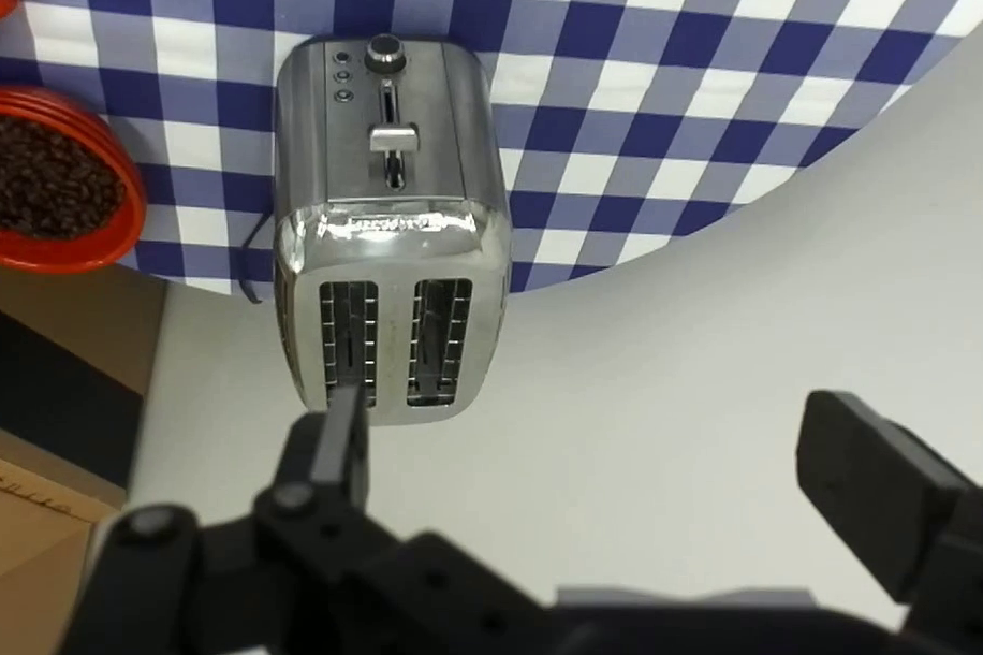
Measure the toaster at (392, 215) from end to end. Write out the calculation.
Physical span ≈ 26.9 cm
Edges: (392, 35), (392, 423)
Span in the image = 423 - 35 = 388 px
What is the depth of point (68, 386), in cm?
100.7
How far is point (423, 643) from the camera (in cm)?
8.5
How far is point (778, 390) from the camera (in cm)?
73.7
